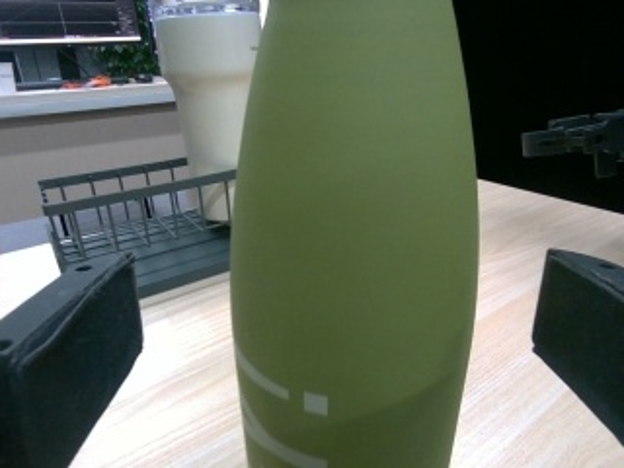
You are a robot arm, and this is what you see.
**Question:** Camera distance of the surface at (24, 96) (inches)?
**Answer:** 52.9 in.

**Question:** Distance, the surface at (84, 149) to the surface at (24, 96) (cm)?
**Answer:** 24.0 cm.

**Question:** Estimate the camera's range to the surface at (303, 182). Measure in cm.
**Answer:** 8.5 cm.

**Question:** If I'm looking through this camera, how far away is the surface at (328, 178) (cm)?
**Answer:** 8.3 cm.

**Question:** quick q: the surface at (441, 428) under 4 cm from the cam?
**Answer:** No.

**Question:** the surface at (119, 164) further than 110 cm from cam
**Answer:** Yes.

